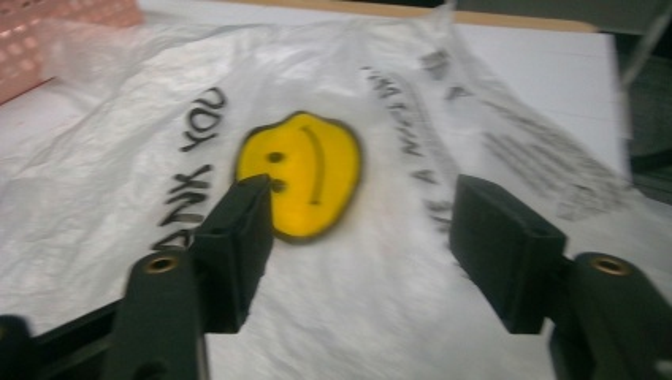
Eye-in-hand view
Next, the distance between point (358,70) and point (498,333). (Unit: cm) approx. 23.6 cm
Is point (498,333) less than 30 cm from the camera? yes
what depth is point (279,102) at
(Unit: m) approx. 0.284 m
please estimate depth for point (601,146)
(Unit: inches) approx. 8.8 in
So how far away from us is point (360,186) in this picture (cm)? approx. 21.2 cm
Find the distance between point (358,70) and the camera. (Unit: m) approx. 0.306 m
